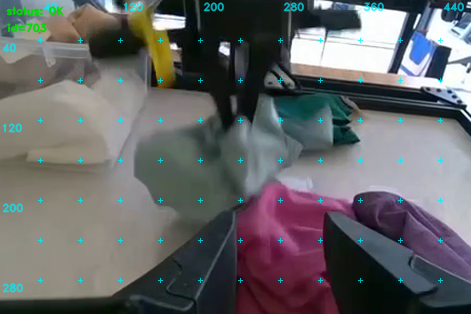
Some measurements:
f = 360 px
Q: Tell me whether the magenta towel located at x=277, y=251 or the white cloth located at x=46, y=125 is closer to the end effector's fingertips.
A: the magenta towel
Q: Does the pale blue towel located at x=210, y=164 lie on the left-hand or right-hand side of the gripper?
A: left
